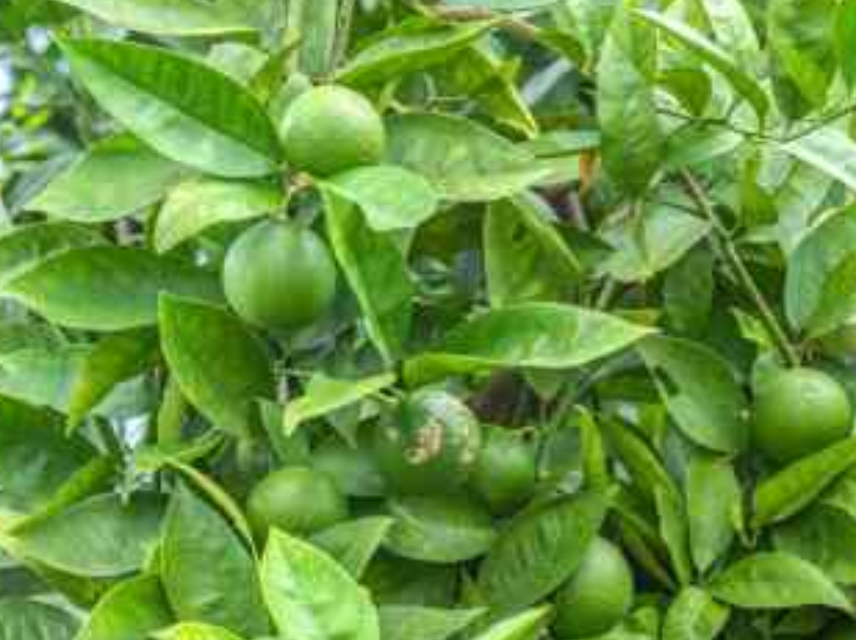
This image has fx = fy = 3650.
The estimate for the length of the green leaf near <527, 342> is 0.09 metres.
The longest visible dimension of the pair of fruit near <292, 250> is 0.09 metres.
